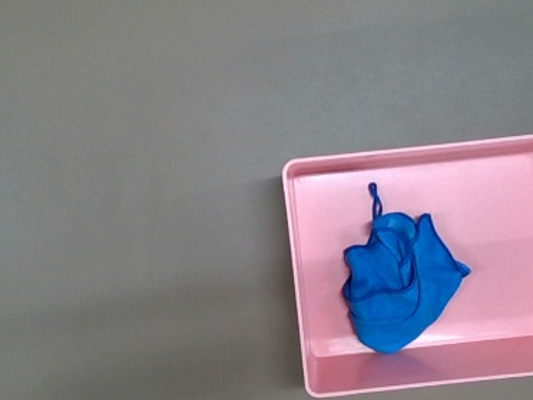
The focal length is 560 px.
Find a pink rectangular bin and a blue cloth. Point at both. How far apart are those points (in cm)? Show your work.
Pink rectangular bin: pixel (520, 207), depth: about 63.5 cm
Blue cloth: pixel (406, 274), depth: about 61.4 cm
Gap across the image: about 15.7 cm
Depth gap = 63.5 - 61.4 = 2.1 cm
Straight-line distance = sqrt(gap across the image^2 + depth gap^2) = sqrt(15.7^2 + 2.1^2) = 15.8 cm
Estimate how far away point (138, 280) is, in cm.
65.3
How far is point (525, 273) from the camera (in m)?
0.645
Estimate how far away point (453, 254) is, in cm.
64.3
